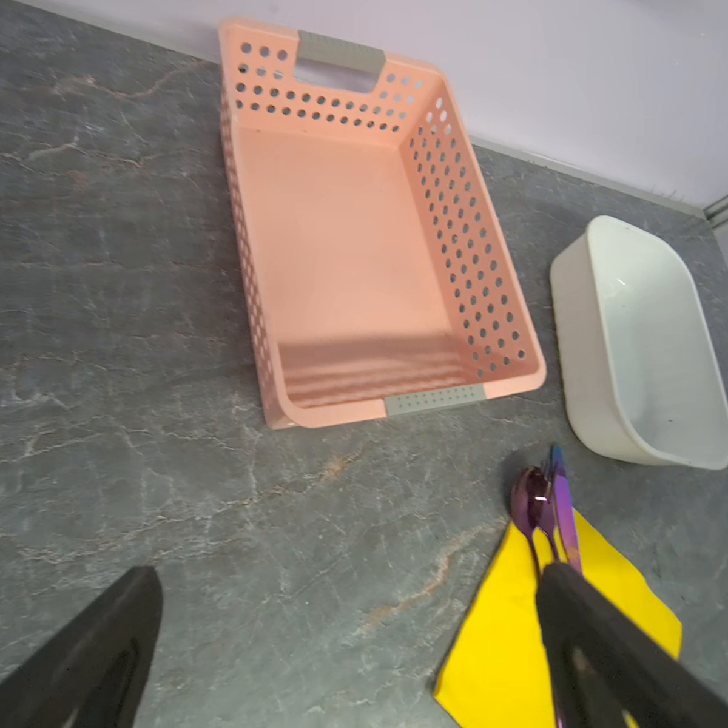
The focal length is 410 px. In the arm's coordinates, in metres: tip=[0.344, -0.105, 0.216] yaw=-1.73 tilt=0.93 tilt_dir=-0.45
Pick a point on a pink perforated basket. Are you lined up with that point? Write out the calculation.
Pink perforated basket: at (392, 322)
Going straight down, the gripper lands at: (223, 565)
Gap right in the picture ≈ 0.127 m
Gap up in the picture ≈ 0.185 m
Picture right, in the arm's axes = (cos(yaw), sin(yaw)) = (cos(-1.73), sin(-1.73)) = (-0.159, -0.987)
Picture up, in the arm's axes = (-sin(yaw), cos(yaw)) = (0.987, -0.159)
Move = gap right × picture right + gap up × picture up = 0.127 × (-0.159, -0.987) + 0.185 × (0.987, -0.159) = (0.162, -0.155) m
Goal = tip + move = (0.344, -0.105) + (0.162, -0.155) = (0.506, -0.260) m
Distance to move = √(0.162² + (-0.155)²) = 0.224 m
Lined up (within 0.02 m)? 0.224 ≥ 0.02, so no
